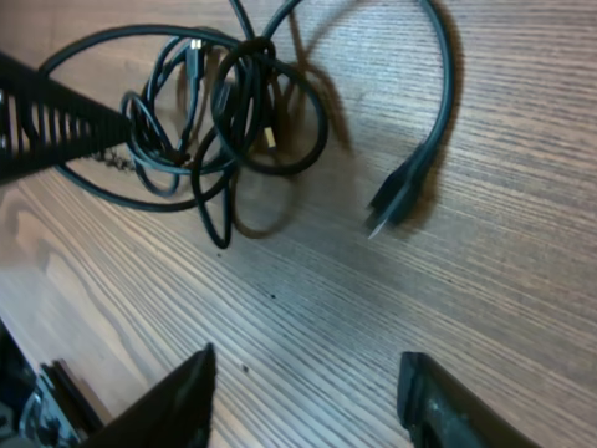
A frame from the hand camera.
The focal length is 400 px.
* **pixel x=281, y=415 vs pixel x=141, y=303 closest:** pixel x=281, y=415
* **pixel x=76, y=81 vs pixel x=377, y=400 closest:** pixel x=377, y=400
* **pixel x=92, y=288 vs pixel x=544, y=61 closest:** pixel x=544, y=61
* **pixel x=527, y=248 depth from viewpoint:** 17 cm
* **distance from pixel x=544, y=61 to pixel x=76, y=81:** 46 cm
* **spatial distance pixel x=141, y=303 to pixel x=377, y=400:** 24 cm
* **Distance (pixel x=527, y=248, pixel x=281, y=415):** 18 cm
